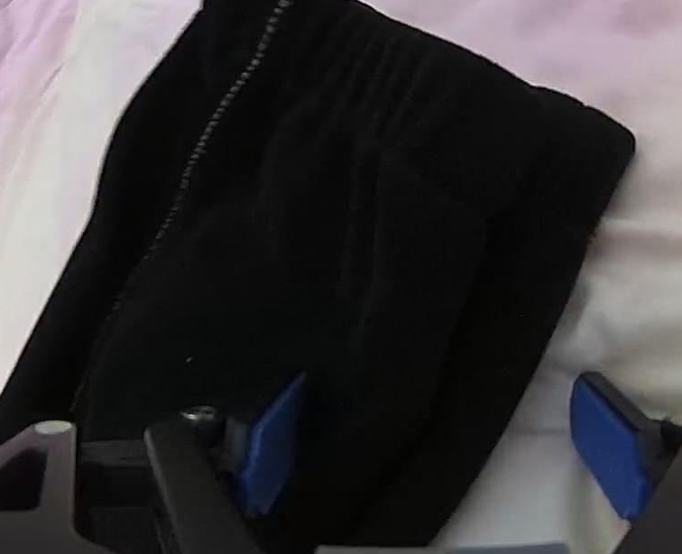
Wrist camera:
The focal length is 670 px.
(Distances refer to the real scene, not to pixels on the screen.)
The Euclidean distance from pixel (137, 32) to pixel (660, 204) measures 299 mm.
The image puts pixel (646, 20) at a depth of 150 mm.
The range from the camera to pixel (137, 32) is 339 mm.
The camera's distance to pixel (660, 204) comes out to 131 mm.
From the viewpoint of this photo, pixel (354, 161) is 175 mm away.
